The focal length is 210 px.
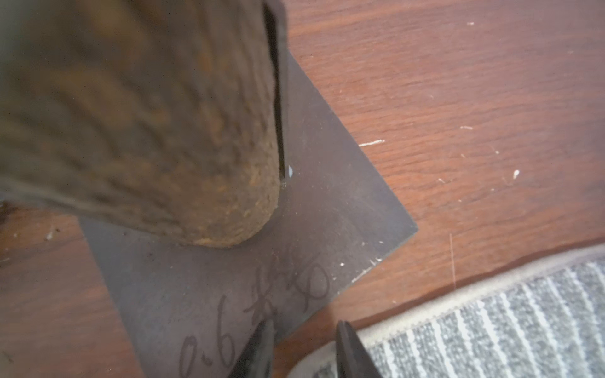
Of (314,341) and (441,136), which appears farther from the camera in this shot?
(441,136)

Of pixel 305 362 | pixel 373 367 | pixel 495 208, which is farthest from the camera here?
pixel 495 208

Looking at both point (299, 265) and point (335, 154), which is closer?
point (299, 265)

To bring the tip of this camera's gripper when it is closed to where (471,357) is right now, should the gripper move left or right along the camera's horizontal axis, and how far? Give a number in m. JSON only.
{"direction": "right", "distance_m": 0.081}

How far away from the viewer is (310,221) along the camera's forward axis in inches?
4.72

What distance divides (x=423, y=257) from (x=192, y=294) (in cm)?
12.0

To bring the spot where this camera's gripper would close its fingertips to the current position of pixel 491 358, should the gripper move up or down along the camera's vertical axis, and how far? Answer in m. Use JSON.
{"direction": "down", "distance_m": 0.021}

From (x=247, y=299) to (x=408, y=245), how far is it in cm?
8.9

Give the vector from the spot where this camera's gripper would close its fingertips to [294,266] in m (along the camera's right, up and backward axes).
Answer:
(-0.004, 0.017, -0.016)

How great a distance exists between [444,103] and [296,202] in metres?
0.118

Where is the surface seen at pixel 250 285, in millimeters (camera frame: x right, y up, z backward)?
(-26, -41, -106)

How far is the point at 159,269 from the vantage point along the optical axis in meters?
0.105

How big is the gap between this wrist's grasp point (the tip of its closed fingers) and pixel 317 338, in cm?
1.8

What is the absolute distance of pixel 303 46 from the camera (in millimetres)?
154

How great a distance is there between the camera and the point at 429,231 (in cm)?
11.9

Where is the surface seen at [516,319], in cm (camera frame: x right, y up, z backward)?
(10.6, -5.6, -10.4)

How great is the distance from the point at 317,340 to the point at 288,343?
14mm

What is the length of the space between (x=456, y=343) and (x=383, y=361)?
37 mm

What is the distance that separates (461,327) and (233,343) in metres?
0.111

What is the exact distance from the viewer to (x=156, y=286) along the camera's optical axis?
0.337 feet

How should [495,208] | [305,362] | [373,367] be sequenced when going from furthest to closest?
[495,208] → [305,362] → [373,367]

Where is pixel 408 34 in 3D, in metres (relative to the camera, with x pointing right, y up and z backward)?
(0.078, 0.113, -0.156)

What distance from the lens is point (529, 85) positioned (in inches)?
5.73

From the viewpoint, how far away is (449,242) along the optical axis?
118 mm

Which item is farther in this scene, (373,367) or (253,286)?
(253,286)

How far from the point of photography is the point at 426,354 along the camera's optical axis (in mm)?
101

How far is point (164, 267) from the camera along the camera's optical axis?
10.5 centimetres
